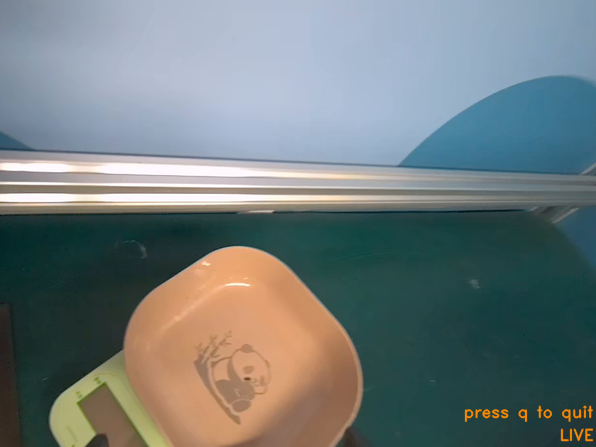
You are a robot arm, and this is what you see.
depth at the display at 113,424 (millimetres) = 191
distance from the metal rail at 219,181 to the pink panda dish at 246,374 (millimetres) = 146
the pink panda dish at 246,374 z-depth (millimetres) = 226
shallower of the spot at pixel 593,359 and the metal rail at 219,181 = metal rail at 219,181
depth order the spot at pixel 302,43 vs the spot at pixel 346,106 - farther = spot at pixel 346,106
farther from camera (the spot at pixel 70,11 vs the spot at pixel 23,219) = spot at pixel 23,219
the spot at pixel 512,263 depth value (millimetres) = 521
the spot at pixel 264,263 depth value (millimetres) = 256
